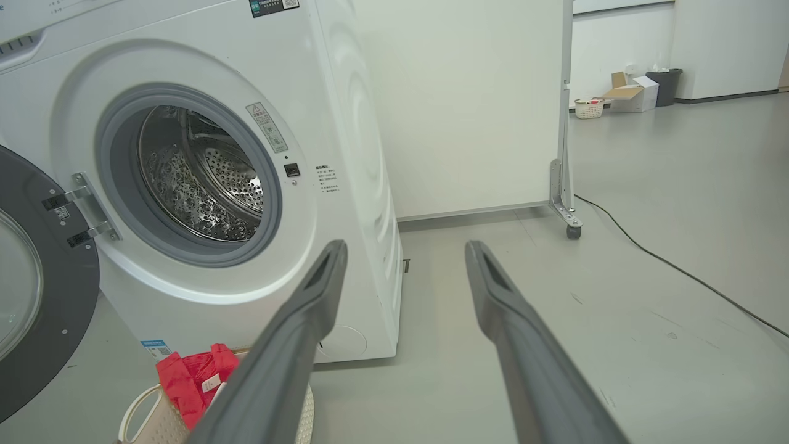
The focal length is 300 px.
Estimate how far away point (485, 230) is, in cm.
112.0
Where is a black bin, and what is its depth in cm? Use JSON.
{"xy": [667, 79], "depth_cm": 259.1}
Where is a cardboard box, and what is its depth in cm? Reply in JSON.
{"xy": [633, 97], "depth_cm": 262.1}
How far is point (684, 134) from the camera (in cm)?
174.2
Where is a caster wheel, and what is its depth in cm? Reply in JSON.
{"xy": [574, 230], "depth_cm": 95.2}
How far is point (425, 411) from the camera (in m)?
0.58
